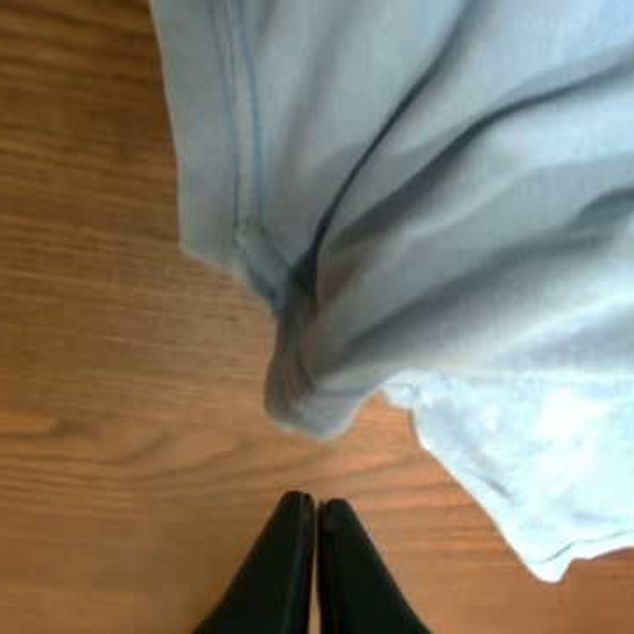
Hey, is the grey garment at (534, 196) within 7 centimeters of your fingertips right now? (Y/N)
N.
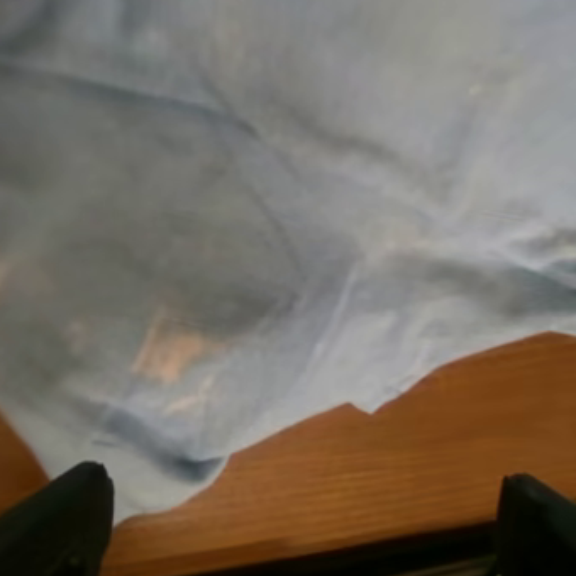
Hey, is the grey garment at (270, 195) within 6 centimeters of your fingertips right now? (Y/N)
N.
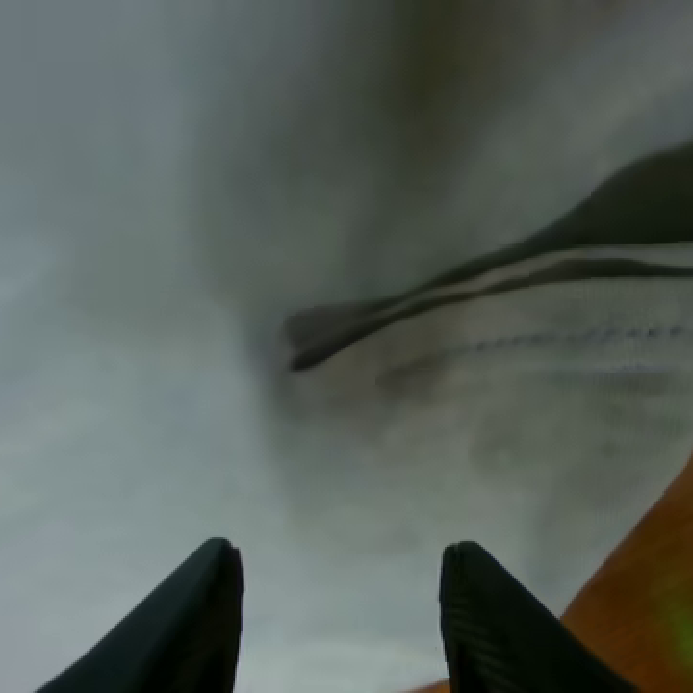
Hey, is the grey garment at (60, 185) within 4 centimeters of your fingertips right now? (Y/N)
N.
